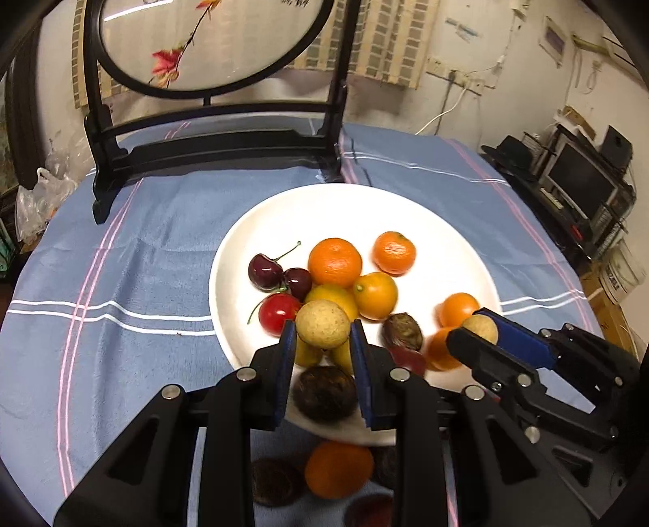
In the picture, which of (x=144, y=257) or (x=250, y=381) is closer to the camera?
(x=250, y=381)

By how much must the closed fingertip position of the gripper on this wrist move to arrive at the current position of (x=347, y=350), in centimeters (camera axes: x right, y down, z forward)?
(1.7, 1.9, 2.2)

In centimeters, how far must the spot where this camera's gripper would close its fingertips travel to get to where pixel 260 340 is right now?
6.2

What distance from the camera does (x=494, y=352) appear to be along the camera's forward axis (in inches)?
3.48

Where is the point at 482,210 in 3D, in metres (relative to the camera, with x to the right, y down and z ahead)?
(0.280, -0.098, 0.363)

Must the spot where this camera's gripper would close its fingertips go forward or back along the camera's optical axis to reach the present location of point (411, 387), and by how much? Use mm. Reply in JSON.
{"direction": "back", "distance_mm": 61}

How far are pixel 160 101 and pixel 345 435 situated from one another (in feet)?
3.804

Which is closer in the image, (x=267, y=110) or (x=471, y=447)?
(x=471, y=447)

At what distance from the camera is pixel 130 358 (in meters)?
0.146

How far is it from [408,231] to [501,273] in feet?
0.486

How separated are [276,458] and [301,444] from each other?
21mm

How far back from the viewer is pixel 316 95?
2.700 ft

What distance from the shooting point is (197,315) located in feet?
0.611

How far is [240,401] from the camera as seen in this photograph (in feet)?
0.214

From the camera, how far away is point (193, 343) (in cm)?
17.0

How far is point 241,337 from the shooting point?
0.159m

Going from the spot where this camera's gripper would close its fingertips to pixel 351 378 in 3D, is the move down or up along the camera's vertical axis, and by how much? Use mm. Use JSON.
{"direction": "down", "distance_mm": 34}

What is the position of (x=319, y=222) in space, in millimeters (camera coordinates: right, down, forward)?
(-2, -46, 259)

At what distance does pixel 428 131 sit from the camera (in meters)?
0.957

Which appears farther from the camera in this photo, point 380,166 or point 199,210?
point 380,166

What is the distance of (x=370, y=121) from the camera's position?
93.7 centimetres

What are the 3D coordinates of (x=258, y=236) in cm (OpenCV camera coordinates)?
(-5.8, -2.8, 22.5)

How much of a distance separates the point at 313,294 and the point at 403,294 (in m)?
0.098

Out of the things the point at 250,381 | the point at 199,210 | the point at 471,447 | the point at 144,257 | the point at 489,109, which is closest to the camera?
the point at 471,447

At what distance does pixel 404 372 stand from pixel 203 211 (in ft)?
0.896

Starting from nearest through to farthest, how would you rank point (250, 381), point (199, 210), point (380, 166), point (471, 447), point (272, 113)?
point (471, 447) → point (250, 381) → point (199, 210) → point (380, 166) → point (272, 113)

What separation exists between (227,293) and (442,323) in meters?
0.176
